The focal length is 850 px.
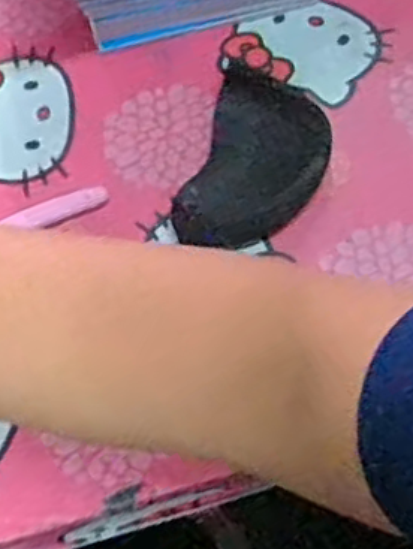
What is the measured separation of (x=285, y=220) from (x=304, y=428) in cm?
16.7

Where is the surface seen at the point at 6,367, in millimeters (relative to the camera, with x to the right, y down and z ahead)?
(-63, 29, 283)

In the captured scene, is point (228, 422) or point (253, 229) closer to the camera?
point (228, 422)

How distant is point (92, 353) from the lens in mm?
285

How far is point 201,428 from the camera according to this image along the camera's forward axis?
0.986 ft

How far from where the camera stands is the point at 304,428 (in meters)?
0.299

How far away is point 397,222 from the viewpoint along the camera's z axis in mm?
441

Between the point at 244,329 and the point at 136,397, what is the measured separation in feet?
0.143

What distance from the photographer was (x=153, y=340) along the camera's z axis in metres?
0.284

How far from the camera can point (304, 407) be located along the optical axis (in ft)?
0.967

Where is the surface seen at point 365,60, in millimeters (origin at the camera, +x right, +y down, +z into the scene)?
(92, -123, 473)

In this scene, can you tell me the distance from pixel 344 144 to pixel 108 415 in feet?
0.733

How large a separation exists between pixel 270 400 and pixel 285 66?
0.796ft

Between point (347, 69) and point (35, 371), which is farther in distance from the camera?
point (347, 69)

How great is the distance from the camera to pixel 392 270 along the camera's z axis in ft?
1.439

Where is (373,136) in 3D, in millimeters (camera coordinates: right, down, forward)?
(92, -75, 456)

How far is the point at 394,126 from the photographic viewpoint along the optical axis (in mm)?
458

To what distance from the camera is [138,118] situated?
0.475 m

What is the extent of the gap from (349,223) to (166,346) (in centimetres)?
18.7

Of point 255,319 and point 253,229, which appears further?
point 253,229

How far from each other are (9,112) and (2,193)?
0.165 ft
